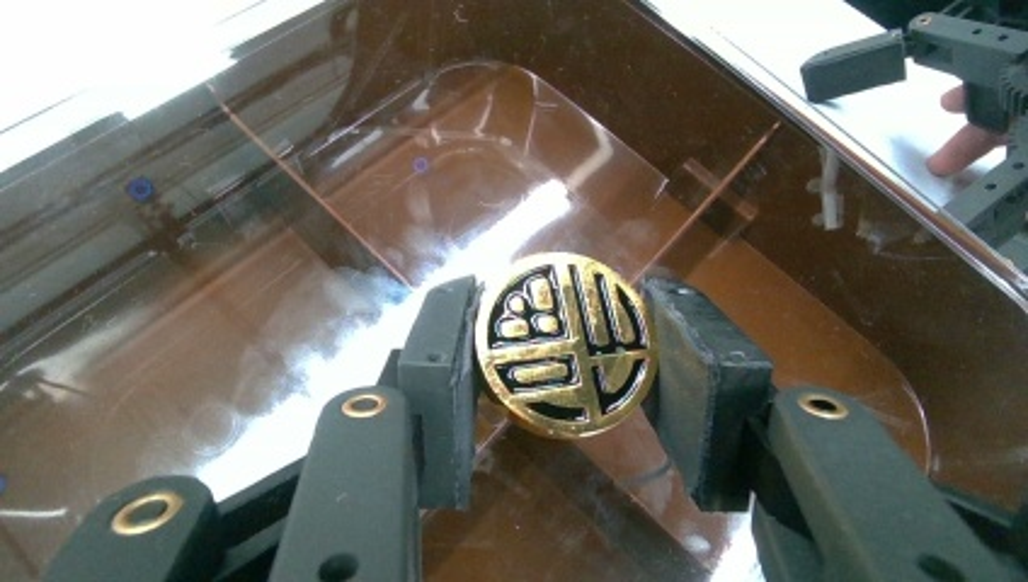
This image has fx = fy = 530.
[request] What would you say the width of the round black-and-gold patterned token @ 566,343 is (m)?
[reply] 0.032m
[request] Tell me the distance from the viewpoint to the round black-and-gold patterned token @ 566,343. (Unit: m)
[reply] 0.093m
